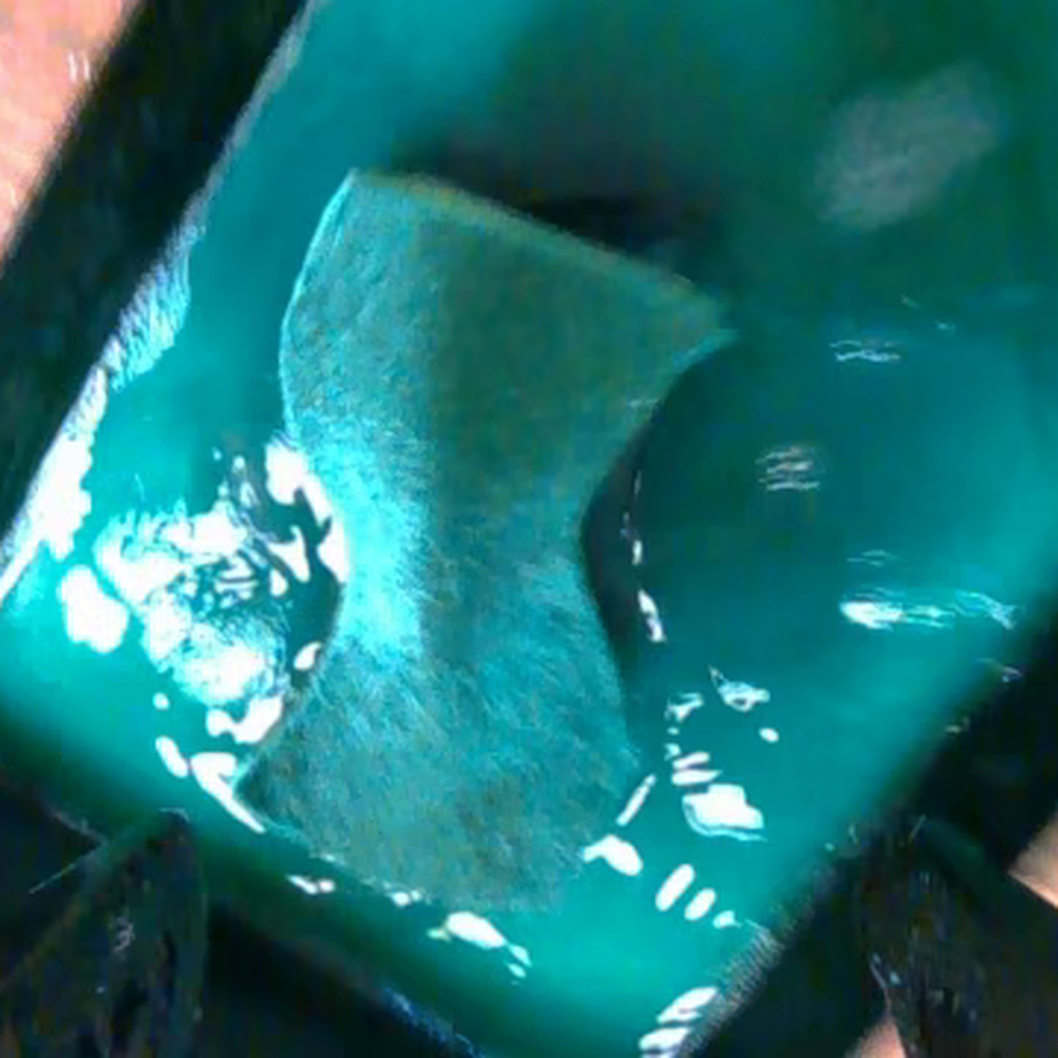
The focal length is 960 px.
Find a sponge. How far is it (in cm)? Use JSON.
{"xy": [489, 342], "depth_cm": 15.3}
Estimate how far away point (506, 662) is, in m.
0.166
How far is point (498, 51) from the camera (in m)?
0.165
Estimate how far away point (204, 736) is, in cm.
19.2
